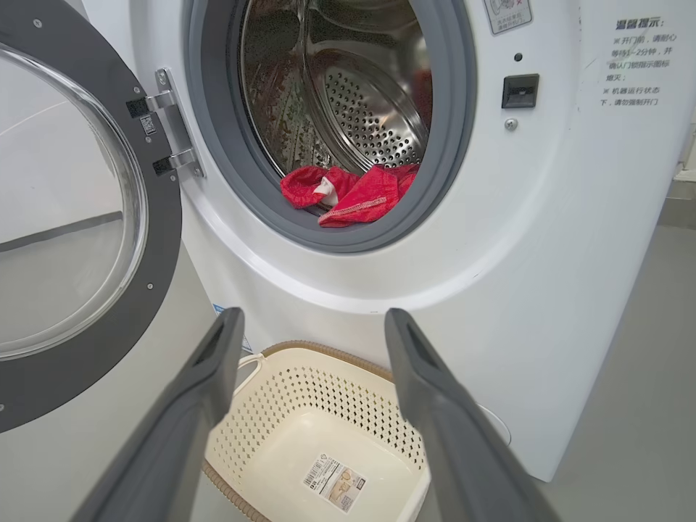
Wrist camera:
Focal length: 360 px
### Say which is more distant from the camera: the basket seen at column 310, row 349 or the surface at column 474, row 268.
The basket seen at column 310, row 349 lies farther out.

### How far is the clothes seen at column 353, row 192 from where the picture was taken? No need to be exact.
Its depth is about 462mm.

### Tell me the distance from the viewpoint to the surface at column 554, row 417. No need to be exact.
389mm or so.

### How far away does the surface at column 333, row 264 sit from the point where this was shot? No need to be exact.
468mm.

